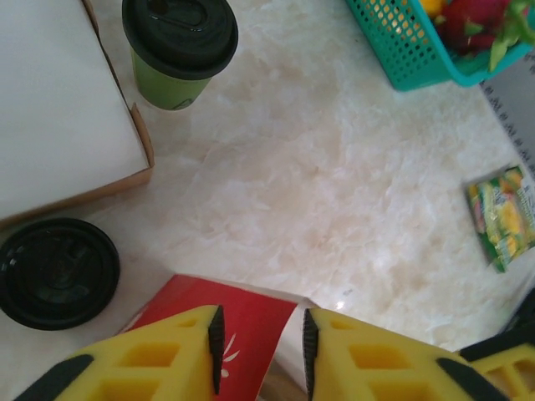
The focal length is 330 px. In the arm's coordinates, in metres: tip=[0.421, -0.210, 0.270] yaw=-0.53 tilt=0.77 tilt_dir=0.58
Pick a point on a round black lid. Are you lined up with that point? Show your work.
Round black lid: at (60, 262)
Where the gripper would land if lowered vertically: (162, 290)
Error right in the picture ≈ -0.085 m
Error up in the picture ≈ 0.023 m
Picture right, in the arm's axes = (cos(yaw), sin(yaw)) = (cos(-0.53), sin(-0.53)) = (0.863, -0.506)
Picture up, in the arm's axes = (-sin(yaw), cos(yaw)) = (0.506, 0.863)
Move = error right · picture right + error up · picture up = -0.085 · (0.863, -0.506) + 0.023 · (0.506, 0.863) = (-0.062, 0.063) m
New position = tip + move = (0.421, -0.210) + (-0.062, 0.063) = (0.359, -0.147) m
Distance to move = √((-0.062)² + 0.063²) = 0.088 m
Lined up (within 0.02 m)? 0.088 ≥ 0.02, so no
